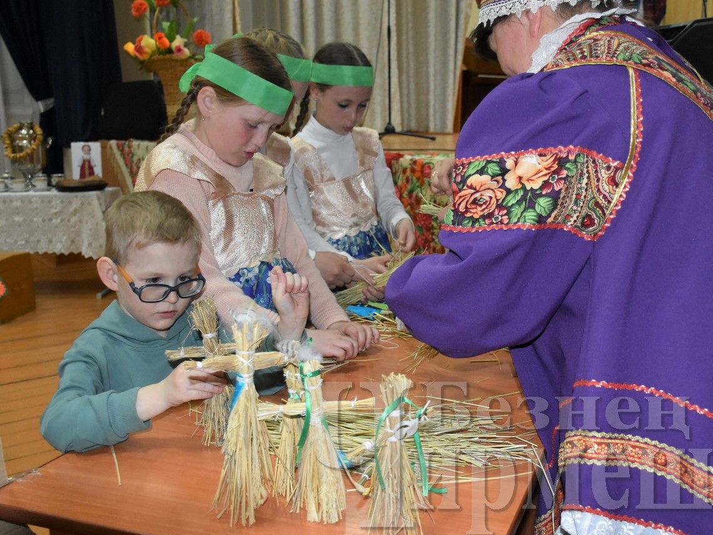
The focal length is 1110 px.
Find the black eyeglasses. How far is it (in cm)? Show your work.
Location: (164, 288)
Endpoints: (129, 286), (202, 289)
Apparent size = sqrt((202 - 129)^2 + (289 - 286)^2) = 73 px
Actual size ≈ 10.6 cm
Depth = focal length * actual size / apparent size = 1110 * 10.6 / 73 = 161.2 cm
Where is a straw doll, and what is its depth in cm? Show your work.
Location: (317, 457)
Endpoints: (310, 360), (322, 522)
Apparent size = sqrt((322 - 310)^2 + (522 - 360)^2) = 162 px
Actual size ≈ 19.5 cm
Depth = focal length * actual size / apparent size = 1110 * 19.5 / 162 = 133.6 cm
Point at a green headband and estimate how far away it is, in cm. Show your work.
Location: (239, 83)
Endpoints: (191, 66), (291, 102)
Apparent size = sqrt((291 - 191)^2 + (102 - 66)^2) = 106 px
Actual size ≈ 17.9 cm
Depth = focal length * actual size / apparent size = 1110 * 17.9 / 106 = 187.4 cm
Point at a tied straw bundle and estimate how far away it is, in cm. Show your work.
Location: (245, 433)
Endpoints: (243, 525), (248, 311)
Apparent size = sqrt((248 - 243)^2 + (525 - 311)^2) = 214 px
Actual size ≈ 25.9 cm
Depth = focal length * actual size / apparent size = 1110 * 25.9 / 214 = 134.3 cm
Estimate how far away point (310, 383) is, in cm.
134.0
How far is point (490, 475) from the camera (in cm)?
144.5
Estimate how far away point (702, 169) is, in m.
1.406
